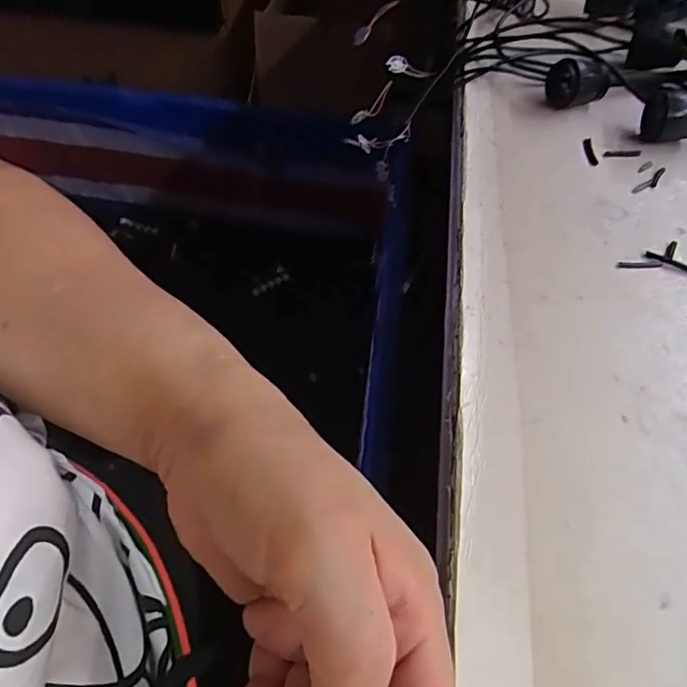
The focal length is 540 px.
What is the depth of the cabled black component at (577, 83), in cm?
34.7
